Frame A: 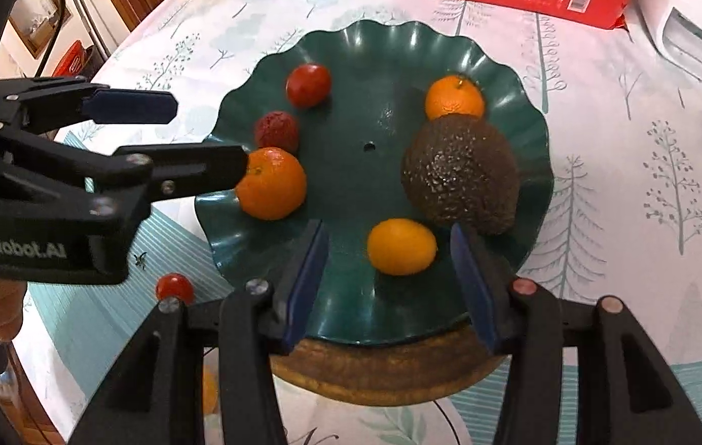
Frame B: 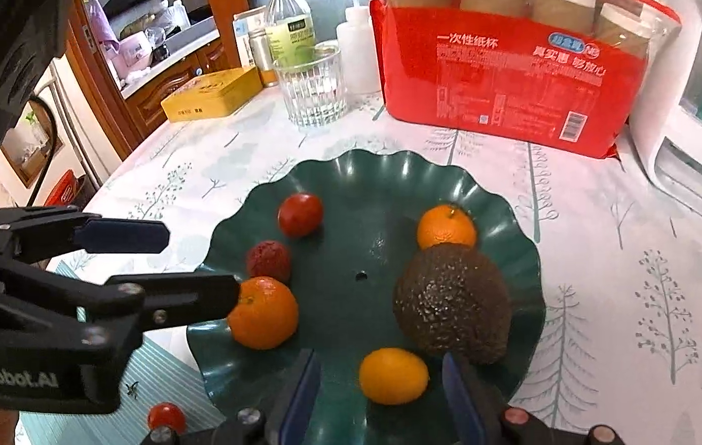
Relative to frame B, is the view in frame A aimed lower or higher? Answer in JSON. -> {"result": "lower"}
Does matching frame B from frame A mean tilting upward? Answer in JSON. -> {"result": "yes"}
